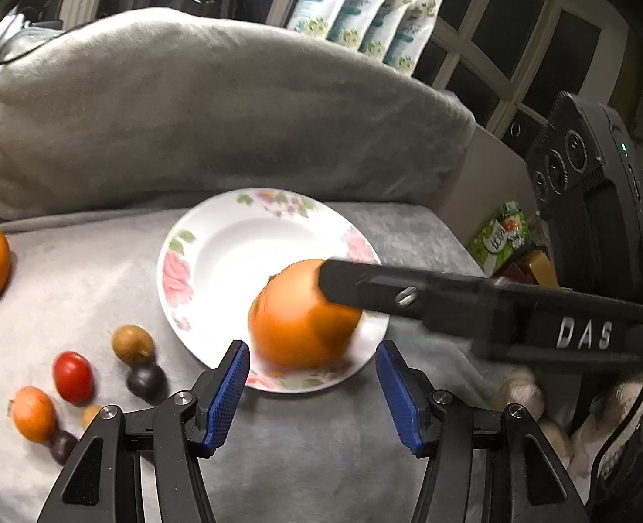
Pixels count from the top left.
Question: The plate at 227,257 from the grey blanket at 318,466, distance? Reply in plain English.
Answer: approx 17.6 centimeters

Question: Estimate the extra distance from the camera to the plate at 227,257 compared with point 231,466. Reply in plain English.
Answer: Roughly 10.2 centimeters.

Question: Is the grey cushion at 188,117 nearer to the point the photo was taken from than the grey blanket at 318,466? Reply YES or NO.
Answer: NO

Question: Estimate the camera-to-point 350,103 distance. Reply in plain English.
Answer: About 25.8 centimeters.

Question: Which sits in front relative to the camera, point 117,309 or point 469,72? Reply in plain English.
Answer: point 117,309

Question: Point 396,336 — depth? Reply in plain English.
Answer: It's roughly 22.6 centimeters from the lens.

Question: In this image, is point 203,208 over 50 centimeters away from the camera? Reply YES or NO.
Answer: NO

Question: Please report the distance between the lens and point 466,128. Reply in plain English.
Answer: The depth is 34.4 centimeters.

